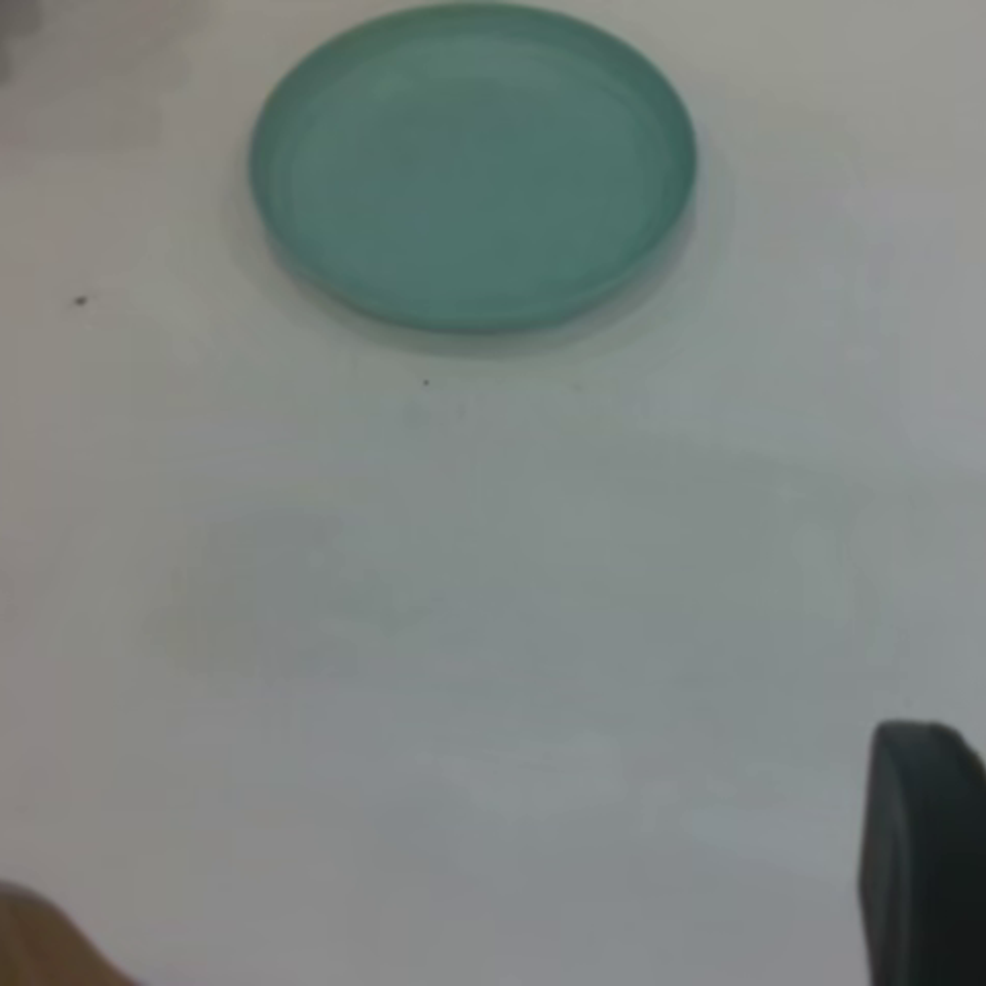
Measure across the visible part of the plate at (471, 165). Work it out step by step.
Actual size ≈ 22.8 cm
Opposite edges: (251, 168), (695, 168)
Size in pixels = 695 - 251 = 444 px
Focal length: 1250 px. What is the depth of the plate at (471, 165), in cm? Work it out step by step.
Depth = focal length × actual size / size in pixels = 1250 × 22.8 / 444 = 64.2 cm
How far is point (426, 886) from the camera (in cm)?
46.7
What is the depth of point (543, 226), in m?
0.636
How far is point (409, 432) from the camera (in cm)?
57.5
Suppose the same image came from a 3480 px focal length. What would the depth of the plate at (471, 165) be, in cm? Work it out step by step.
Depth = focal length × actual size / size in pixels = 3480 × 22.8 / 444 = 178.7 cm
